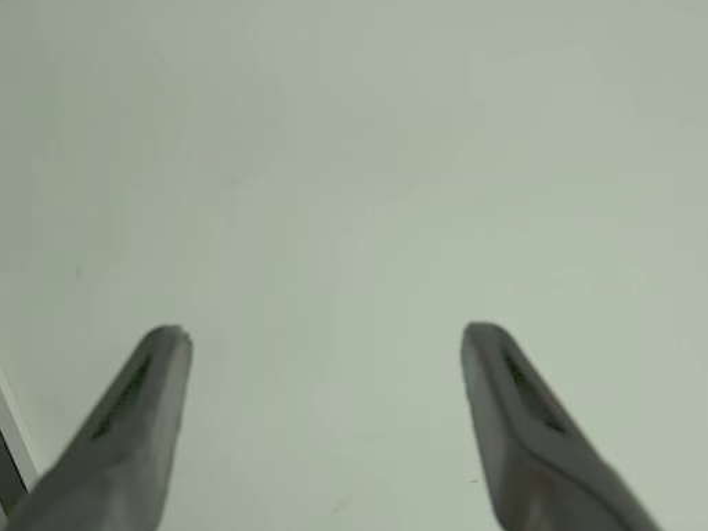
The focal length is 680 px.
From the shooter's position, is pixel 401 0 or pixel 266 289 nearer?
pixel 401 0

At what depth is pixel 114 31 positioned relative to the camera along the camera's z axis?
59.9 cm

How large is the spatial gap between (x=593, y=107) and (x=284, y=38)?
0.949ft

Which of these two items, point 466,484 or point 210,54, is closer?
point 210,54

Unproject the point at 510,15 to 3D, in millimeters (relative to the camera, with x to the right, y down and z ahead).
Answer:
(136, -218, 603)

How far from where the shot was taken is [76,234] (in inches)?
26.67

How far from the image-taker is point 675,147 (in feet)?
2.138

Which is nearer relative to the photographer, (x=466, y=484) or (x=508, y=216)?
(x=508, y=216)

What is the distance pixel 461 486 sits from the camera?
81.4 cm

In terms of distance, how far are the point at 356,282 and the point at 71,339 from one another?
0.324m

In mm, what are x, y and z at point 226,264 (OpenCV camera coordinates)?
(-133, 0, 694)

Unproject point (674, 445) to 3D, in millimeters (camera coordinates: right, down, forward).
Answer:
(371, 210, 791)

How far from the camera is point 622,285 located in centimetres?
70.9

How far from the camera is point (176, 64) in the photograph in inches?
24.09

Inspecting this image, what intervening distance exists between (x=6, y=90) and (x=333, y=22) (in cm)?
31.4

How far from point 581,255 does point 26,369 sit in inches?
24.39

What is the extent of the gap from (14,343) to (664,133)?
0.706 m

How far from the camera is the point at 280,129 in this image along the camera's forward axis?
63.8cm

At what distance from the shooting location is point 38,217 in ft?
2.196

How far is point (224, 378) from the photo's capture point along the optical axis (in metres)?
0.749

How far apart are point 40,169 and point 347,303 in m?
0.338
